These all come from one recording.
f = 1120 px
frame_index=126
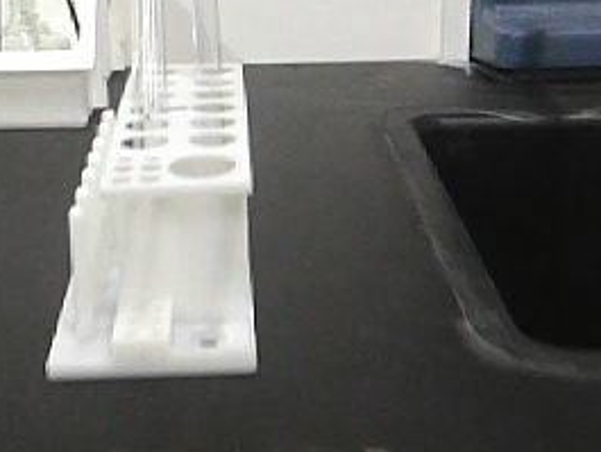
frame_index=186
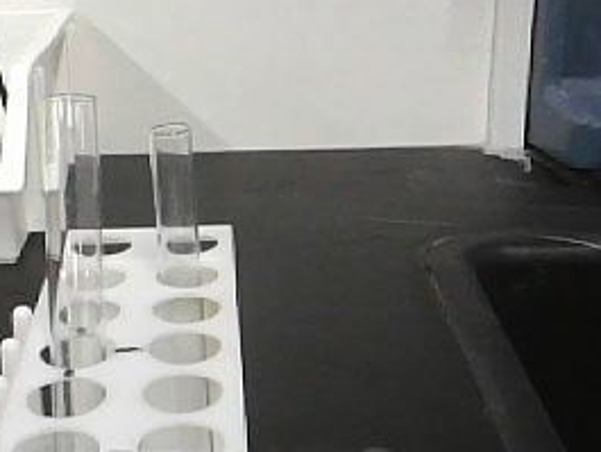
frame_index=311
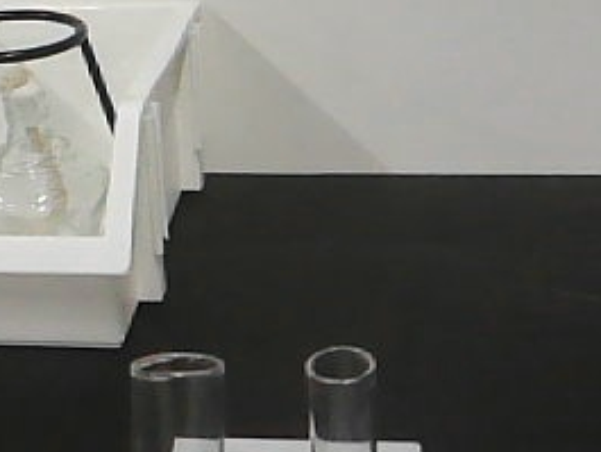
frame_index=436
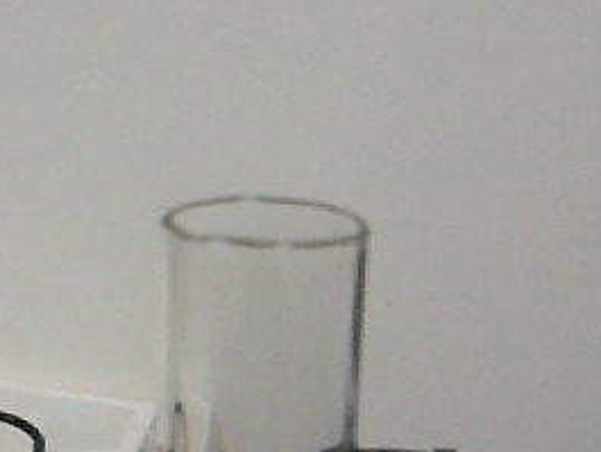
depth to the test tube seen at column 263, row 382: 4.6 inches.
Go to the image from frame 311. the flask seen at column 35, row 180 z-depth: 22.9 inches.
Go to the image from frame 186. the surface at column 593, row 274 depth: 26.6 inches.
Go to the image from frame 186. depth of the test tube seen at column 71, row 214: 13.3 inches.
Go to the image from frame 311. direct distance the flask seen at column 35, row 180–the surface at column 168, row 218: 3.5 inches.
